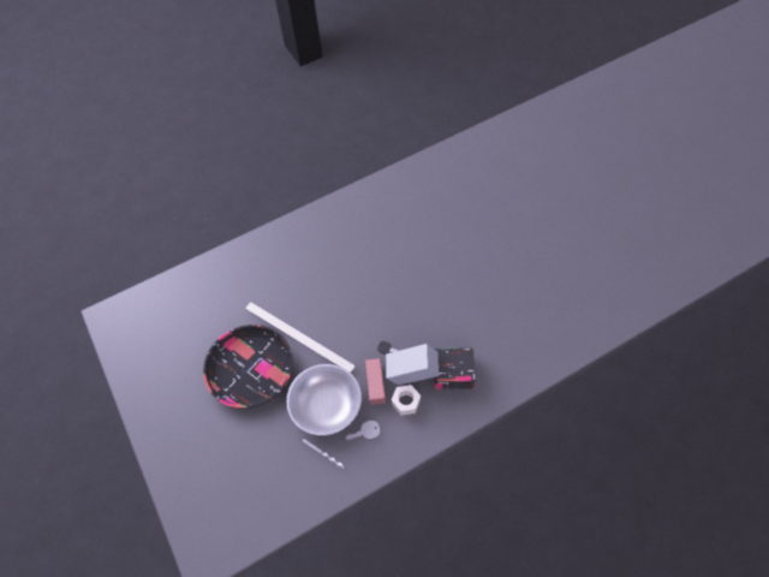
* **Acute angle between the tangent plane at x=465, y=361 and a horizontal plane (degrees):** 0
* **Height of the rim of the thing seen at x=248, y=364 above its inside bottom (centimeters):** 1.6
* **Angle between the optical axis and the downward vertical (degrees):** 30
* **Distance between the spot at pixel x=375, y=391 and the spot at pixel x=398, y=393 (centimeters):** 3.5
